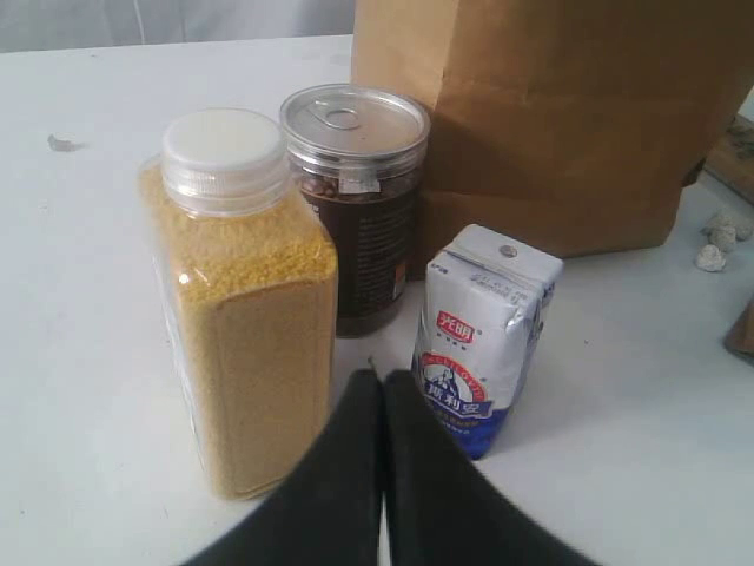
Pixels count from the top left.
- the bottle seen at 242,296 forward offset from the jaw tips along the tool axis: 58 mm.
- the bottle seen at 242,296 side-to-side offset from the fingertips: Left by 42 mm.
